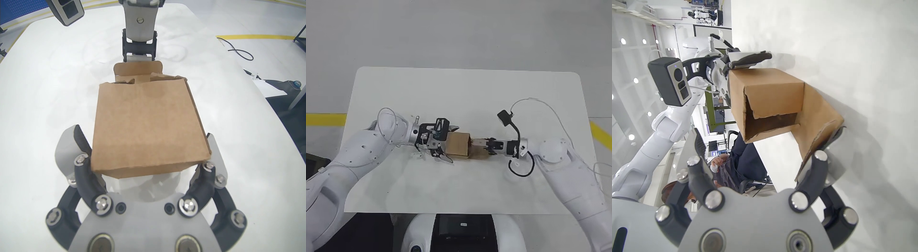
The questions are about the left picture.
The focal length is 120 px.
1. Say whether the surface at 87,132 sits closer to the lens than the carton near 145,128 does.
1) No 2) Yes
1) No
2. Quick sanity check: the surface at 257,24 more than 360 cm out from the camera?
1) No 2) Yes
1) No
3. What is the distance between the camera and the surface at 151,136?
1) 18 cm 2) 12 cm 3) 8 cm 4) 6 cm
3) 8 cm
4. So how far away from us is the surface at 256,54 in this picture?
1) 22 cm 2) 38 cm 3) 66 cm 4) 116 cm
4) 116 cm
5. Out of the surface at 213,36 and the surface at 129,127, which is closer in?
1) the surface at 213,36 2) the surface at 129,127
2) the surface at 129,127
